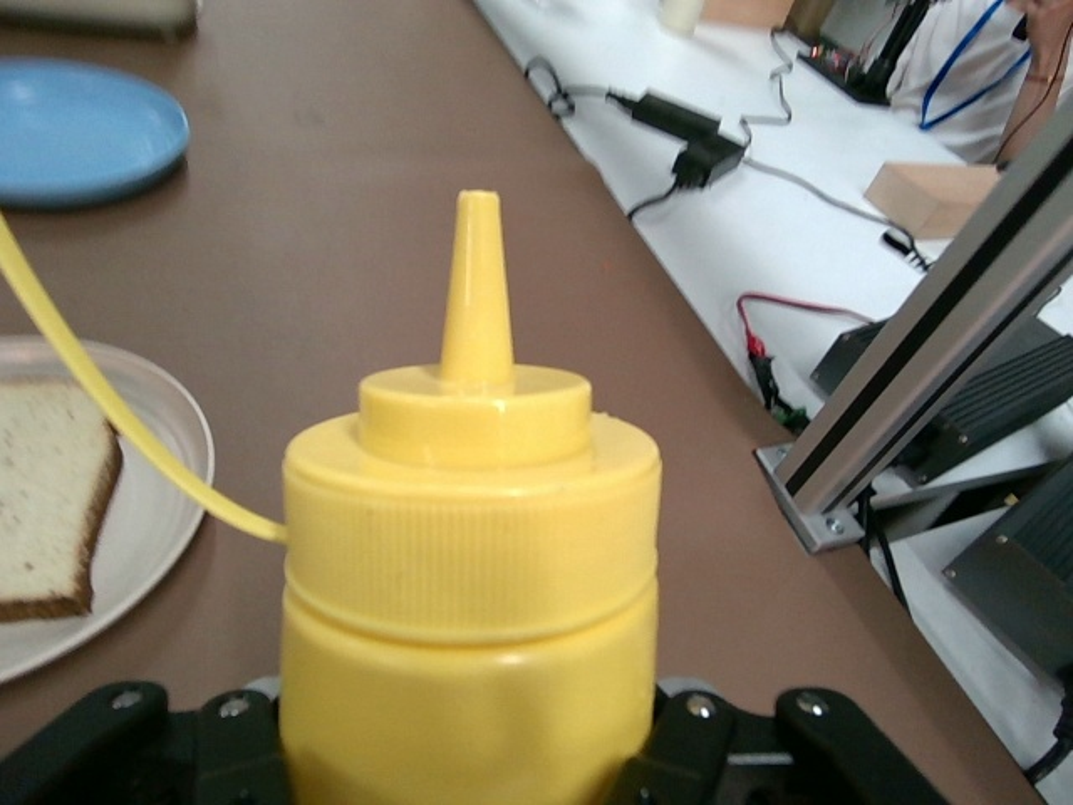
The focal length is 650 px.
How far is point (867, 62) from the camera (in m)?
1.127
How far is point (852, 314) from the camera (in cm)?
61.9
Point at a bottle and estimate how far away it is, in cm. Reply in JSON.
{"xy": [466, 663], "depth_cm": 8.0}
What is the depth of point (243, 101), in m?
0.641
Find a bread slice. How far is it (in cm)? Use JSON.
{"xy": [61, 460], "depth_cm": 32.1}
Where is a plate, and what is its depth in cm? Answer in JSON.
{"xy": [151, 524], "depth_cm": 31.8}
